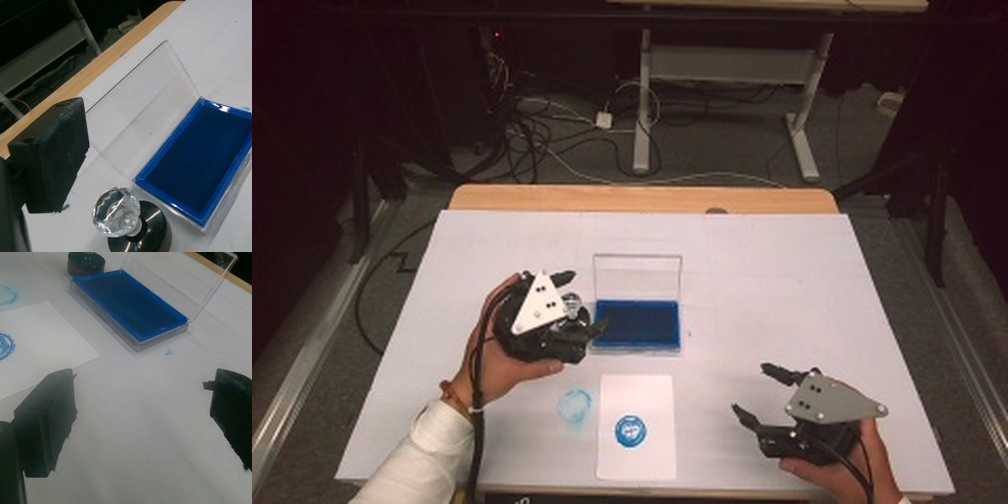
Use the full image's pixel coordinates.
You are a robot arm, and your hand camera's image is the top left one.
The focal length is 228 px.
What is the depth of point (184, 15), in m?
0.494
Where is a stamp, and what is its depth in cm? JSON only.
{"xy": [128, 223], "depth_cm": 15.5}
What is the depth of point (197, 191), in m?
0.207
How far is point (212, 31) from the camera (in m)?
0.418
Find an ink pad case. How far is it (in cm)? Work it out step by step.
Position in the image: (205, 157)
Edges: (113, 88), (237, 193)
Apparent size = √((237 − 113)² + (193 − 88)²) = 162 px
True size ≈ 15.4 cm
Depth = focal length × true size ÷ apparent size = 228 × 15.4 ÷ 162 = 21.7 cm
